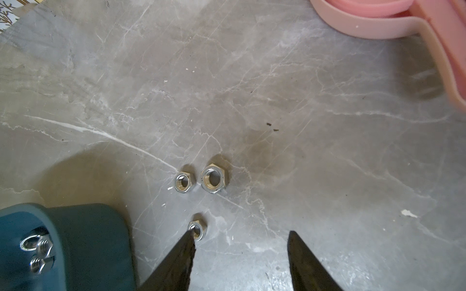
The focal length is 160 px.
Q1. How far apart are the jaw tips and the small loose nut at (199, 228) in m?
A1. 0.080

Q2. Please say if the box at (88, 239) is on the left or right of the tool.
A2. left

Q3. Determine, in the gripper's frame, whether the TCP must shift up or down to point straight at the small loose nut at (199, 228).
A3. down

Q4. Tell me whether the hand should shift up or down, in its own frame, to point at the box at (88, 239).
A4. down

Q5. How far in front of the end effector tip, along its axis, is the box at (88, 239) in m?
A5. 0.028

